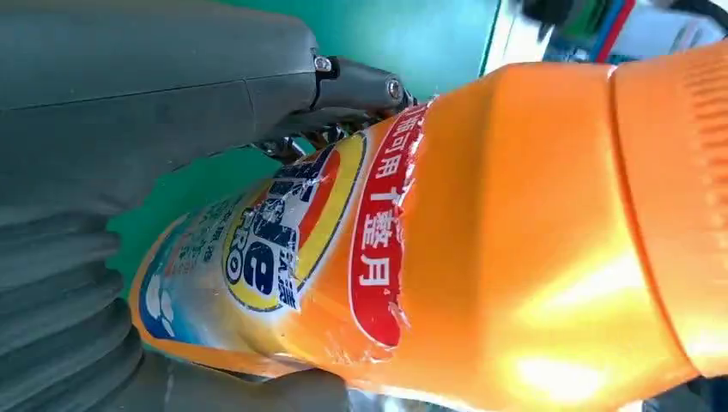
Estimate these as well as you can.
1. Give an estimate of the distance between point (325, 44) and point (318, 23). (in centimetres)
The distance is about 2.2 cm.
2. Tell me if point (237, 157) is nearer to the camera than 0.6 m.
yes
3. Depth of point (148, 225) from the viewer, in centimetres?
About 27.1 cm from the camera.
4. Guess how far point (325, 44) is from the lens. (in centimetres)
It's about 35.9 cm away.
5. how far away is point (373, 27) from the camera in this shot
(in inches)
16.2 in or so.
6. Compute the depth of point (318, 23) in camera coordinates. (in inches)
Roughly 13.4 in from the viewpoint.
